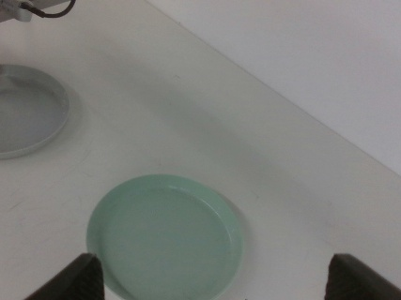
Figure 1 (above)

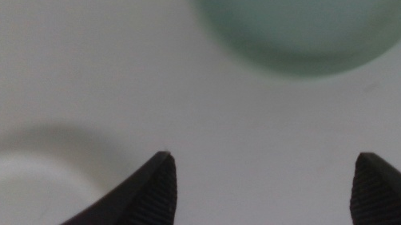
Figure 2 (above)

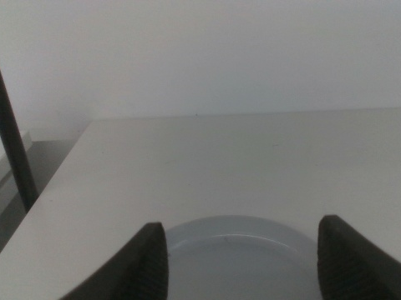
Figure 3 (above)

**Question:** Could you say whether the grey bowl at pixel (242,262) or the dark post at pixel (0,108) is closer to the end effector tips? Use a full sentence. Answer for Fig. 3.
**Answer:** Among the grey bowl at pixel (242,262) and the dark post at pixel (0,108), the end effector's fingertips are closer to the grey bowl.

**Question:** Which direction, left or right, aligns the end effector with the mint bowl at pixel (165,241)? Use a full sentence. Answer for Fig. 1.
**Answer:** The mint bowl at pixel (165,241) lies to the gripper's left.

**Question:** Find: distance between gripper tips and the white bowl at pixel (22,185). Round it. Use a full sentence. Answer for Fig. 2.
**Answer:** From the end effector fingertips to the white bowl at pixel (22,185) it is 25cm.

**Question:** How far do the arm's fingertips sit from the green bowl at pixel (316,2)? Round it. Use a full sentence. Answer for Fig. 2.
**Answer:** The separation between the fingertips and the green bowl at pixel (316,2) measures 20cm.

